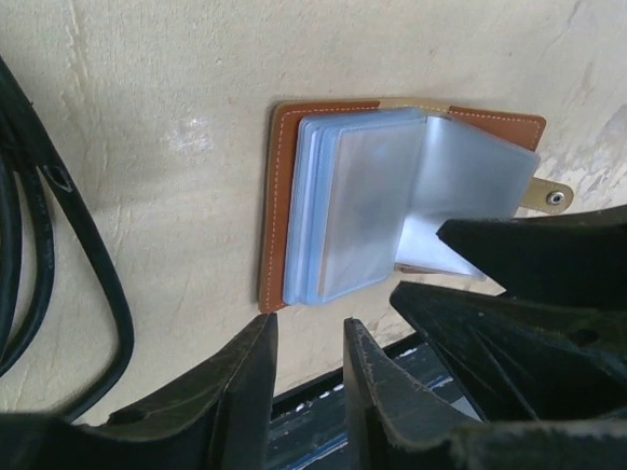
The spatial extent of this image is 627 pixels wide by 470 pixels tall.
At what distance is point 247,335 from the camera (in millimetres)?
121

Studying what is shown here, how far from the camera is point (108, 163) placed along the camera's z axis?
0.528 ft

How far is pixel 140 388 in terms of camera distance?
0.217 metres

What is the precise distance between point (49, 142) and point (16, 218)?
25 millimetres

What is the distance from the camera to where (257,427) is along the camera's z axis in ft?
0.346

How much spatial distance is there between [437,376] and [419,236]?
0.203m

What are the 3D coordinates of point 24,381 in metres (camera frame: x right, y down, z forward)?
(-0.111, 0.056, 0.180)

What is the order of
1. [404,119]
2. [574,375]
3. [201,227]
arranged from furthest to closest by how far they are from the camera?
[404,119], [201,227], [574,375]

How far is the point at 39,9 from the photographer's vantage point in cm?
13.1

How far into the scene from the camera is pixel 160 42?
153 millimetres

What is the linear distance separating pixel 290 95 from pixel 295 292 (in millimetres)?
95

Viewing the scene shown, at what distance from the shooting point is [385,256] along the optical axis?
256 millimetres

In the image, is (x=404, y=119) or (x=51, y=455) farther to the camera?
(x=404, y=119)

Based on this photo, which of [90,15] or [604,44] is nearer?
[90,15]

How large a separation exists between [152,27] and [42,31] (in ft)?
0.101

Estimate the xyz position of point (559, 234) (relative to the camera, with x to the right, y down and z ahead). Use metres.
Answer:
(0.111, 0.000, 0.203)

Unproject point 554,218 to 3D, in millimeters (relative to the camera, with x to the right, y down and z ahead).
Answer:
(113, -8, 212)

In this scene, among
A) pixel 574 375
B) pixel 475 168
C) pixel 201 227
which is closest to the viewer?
pixel 574 375

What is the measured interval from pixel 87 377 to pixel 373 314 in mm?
175

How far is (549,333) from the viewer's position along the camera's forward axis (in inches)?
6.13

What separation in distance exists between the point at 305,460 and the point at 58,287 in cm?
23.4

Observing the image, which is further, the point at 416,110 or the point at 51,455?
the point at 416,110

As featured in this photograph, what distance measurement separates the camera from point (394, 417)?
70 mm
